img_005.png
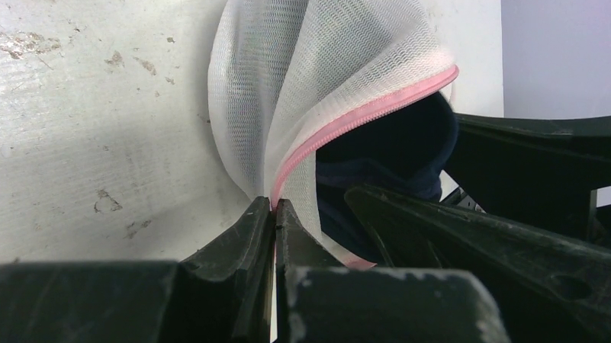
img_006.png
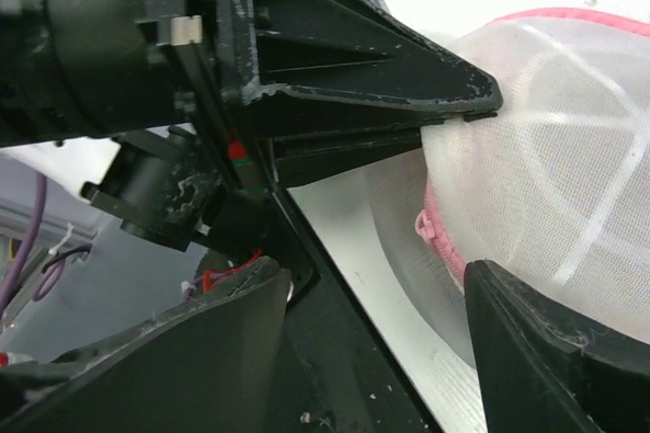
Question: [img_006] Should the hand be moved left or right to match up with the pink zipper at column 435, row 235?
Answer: Right.

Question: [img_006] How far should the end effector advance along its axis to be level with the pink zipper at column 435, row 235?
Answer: 1.1 centimeters in the pointing direction.

